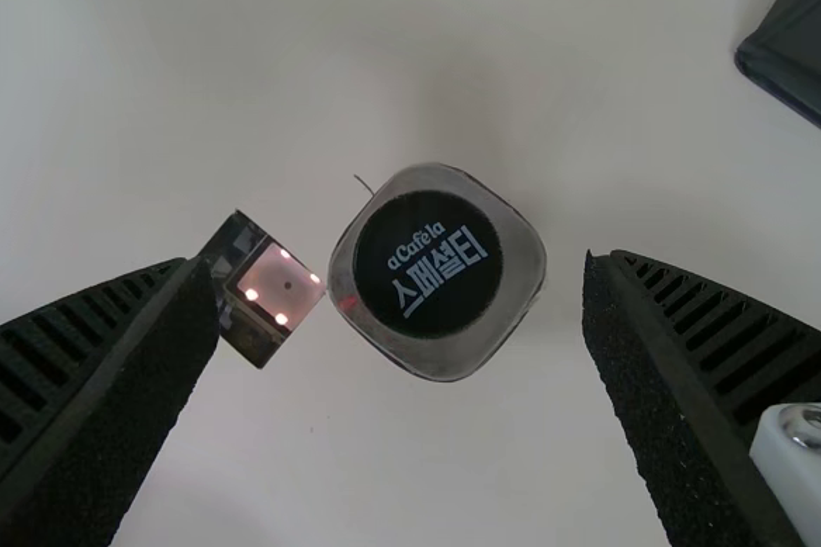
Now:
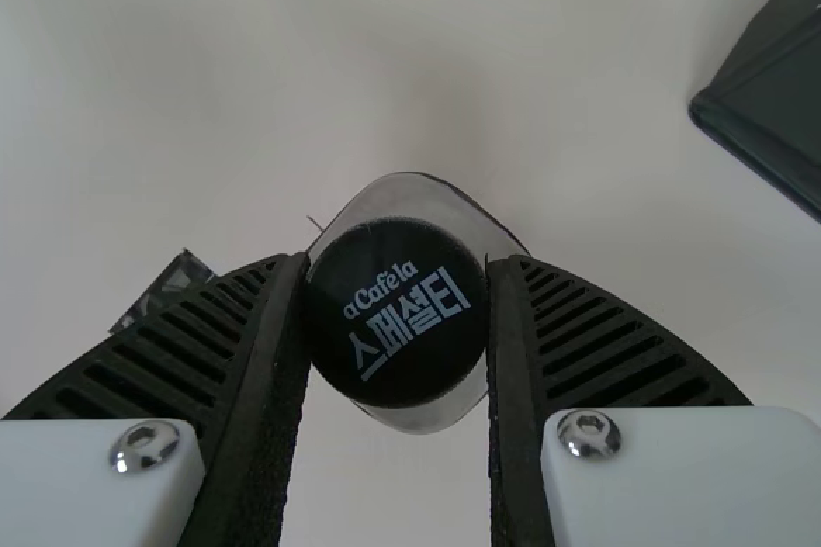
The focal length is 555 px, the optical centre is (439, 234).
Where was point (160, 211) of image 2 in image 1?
[213, 175]
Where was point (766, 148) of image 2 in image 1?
[817, 92]
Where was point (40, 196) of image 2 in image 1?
[100, 163]
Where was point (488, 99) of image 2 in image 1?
[529, 55]
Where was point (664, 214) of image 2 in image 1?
[711, 164]
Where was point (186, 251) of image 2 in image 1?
[238, 211]
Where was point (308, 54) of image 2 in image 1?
[351, 18]
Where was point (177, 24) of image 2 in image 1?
out of view
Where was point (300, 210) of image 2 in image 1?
[347, 169]
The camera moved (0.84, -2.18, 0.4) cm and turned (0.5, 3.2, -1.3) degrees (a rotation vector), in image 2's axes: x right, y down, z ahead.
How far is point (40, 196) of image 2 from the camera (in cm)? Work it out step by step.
In image 1: (100, 163)
Lens distortion: small
Corrected for the turn = (100, 163) rotated by (-0.5, -3.2, 1.3) degrees = (58, 157)
Parallax in y = 157 - 196 = -39 px
Pixels from centre = 157 - 234 = -77 px
Depth = (focal length * move down - pixels from centre * move ahead) / parallax = (555 * (-2.18) - (-77) * 0.4) / (-39) = (-1209.9 - (-30.8)) / (-39) = -1179.1 / (-39) = 30.2 cm
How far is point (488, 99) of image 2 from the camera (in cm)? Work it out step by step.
In image 1: (529, 55)
Lens distortion: small
Corrected for the turn = (529, 55) rotated by (-0.5, -3.2, 1.3) degrees = (501, 63)
Parallax in y = 63 - 99 = -36 px
Pixels from centre = 63 - 234 = -171 px
Depth = (focal length * move down - pixels from centre * move ahead) / parallax = (555 * (-2.18) - (-171) * 0.4) / (-36) = (-1209.9 - (-68.4)) / (-36) = -1141.5 / (-36) = 31.7 cm
